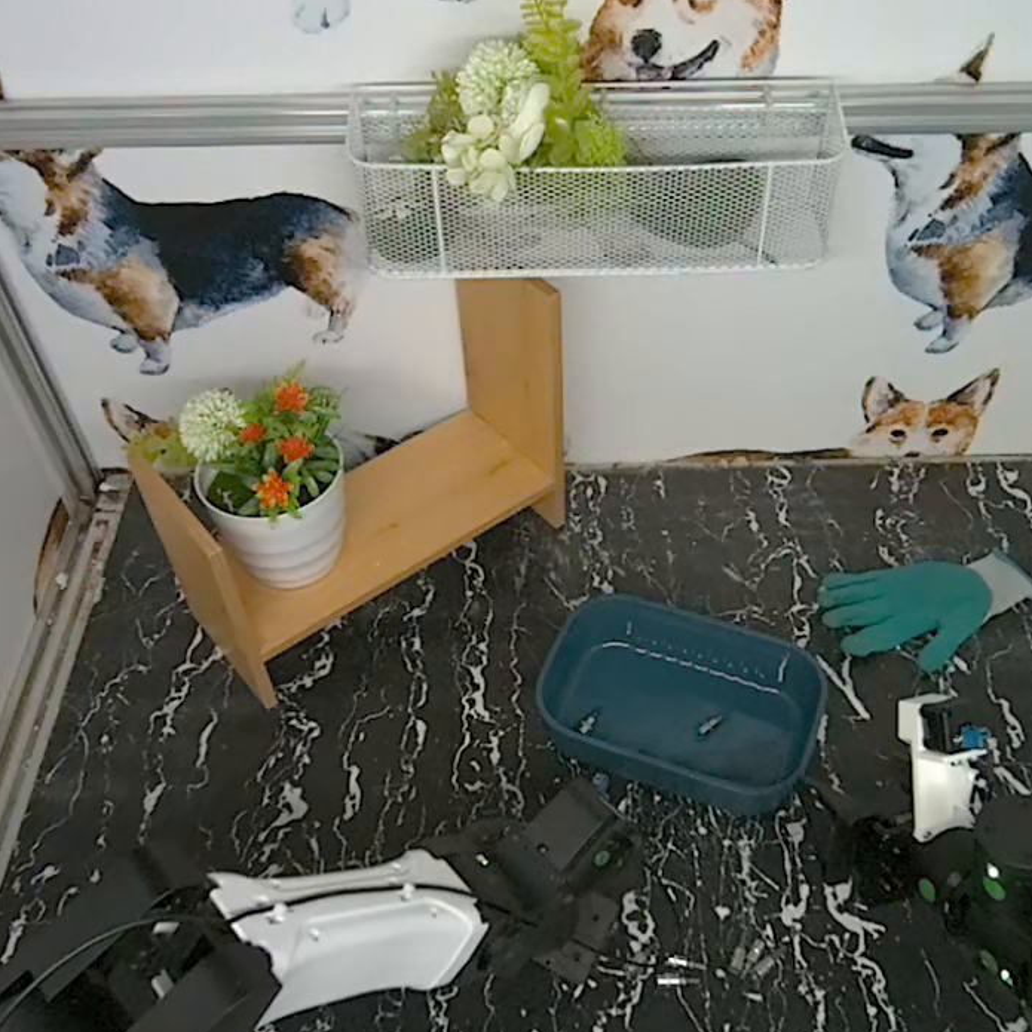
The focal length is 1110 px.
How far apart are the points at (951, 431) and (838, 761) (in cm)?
45.7
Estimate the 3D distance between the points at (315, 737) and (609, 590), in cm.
32.6
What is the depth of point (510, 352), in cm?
103.3
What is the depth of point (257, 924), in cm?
50.3
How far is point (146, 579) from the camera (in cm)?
115.4
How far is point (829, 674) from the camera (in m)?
1.068
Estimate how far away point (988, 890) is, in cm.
64.8
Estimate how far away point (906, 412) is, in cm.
123.6
